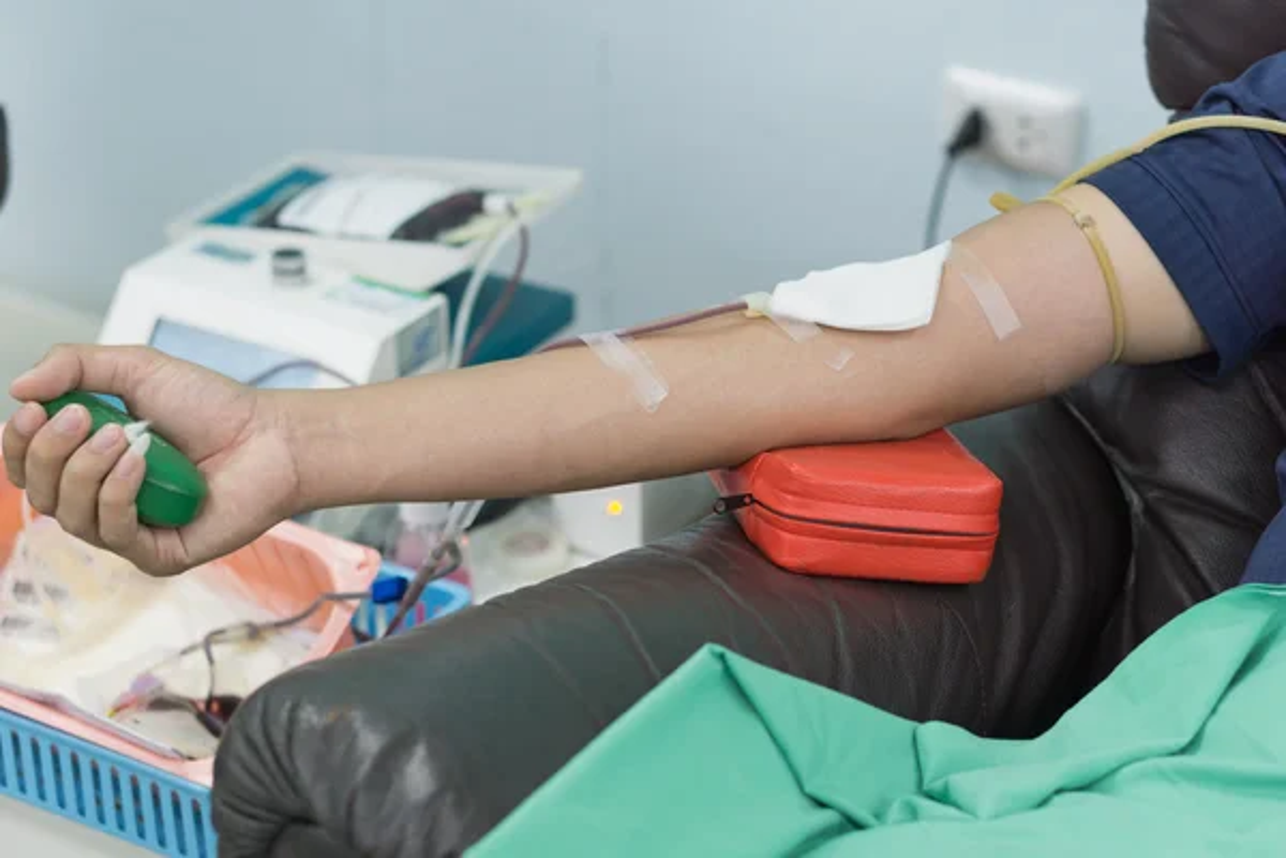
The estimated depth of the white outlet cover from the camera is 1.80 meters.
The estimated depth of the hand squeezing ball from the camera is 1.18 meters.
In camera coordinates, the red plastic pouch has a depth of 1.23 meters.
